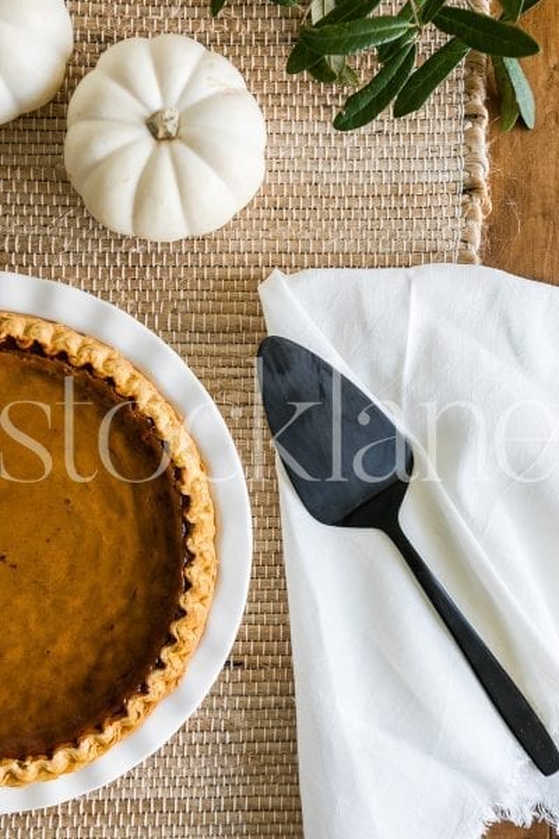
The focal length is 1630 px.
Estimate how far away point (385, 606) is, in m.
0.818
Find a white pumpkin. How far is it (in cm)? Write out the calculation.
Location: (164, 139)
Edge pixels: (129, 39), (199, 234)
Apparent span = sqrt((199 - 129)^2 + (234 - 39)^2) = 207 px
True span: about 9.9 cm
Distance = focal length * true span / apparent span = 1630 * 9.9 / 207 = 78.0 cm
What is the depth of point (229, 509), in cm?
79.0
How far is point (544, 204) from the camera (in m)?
0.850
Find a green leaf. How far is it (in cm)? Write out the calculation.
Location: (354, 35)
Edge pixels: (303, 42), (411, 25)
Apparent span = sqrt((411 - 303)^2 + (42 - 25)^2) = 109 px
True span: about 5.1 cm
Distance = focal length * true span / apparent span = 1630 * 5.1 / 109 = 76.3 cm
